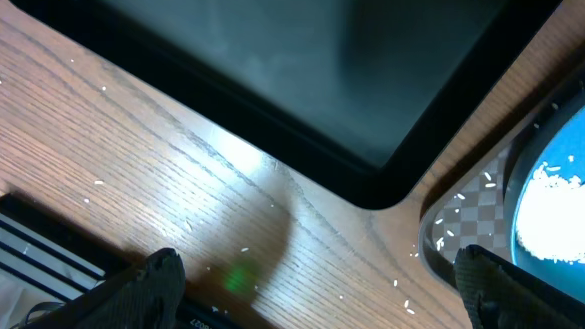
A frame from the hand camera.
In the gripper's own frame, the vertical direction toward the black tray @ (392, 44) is up.
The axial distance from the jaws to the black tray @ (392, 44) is 14.8 centimeters.
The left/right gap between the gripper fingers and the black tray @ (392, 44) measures 5.0 centimeters to the right.
